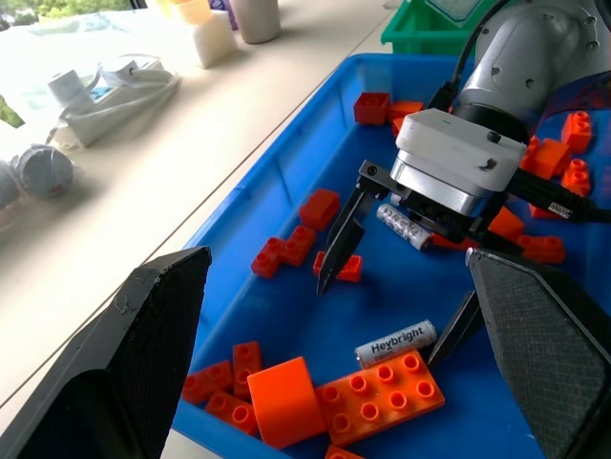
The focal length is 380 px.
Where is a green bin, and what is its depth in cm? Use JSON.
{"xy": [418, 18], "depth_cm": 42.6}
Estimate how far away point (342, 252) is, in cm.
23.1
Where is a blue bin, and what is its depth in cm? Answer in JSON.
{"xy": [408, 287], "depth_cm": 24.2}
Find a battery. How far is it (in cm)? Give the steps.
Position in the image: (421, 335)
Opposite edges: (357, 358), (434, 330)
Span in the image = sqrt((434 - 357)^2 + (358 - 330)^2) = 82 px
Real span ≈ 4.5 cm
Distance = focal length * real span / span in the image = 380 * 4.5 / 82 = 20.9 cm
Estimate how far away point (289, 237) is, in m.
0.280
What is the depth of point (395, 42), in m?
0.352
